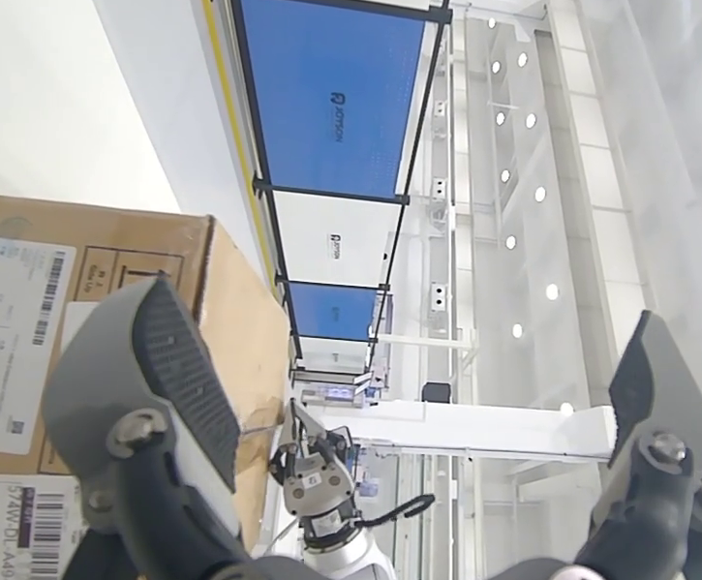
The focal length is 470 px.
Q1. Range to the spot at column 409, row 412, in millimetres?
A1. The depth is 4828 mm.

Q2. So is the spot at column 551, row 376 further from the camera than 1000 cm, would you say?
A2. No

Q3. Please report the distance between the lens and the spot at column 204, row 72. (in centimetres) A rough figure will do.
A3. 234 cm, roughly.

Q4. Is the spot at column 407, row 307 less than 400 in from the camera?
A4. Yes

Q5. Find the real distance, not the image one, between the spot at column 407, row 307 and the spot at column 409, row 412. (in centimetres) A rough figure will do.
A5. 213 cm

